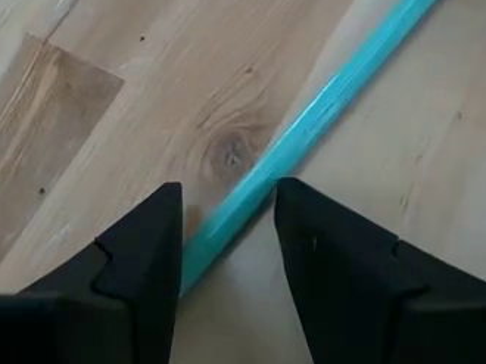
Q1. How far does the TCP still need to travel forward to reach the level of the teal pen?
A1. 0.9 centimetres

Q2. The teal pen sideways from the fingers: how far?
A2. 1.4 centimetres to the right

Q3. Looking at the wrist feed, should the fingers be moved up or down to point at the teal pen?
A3. Up

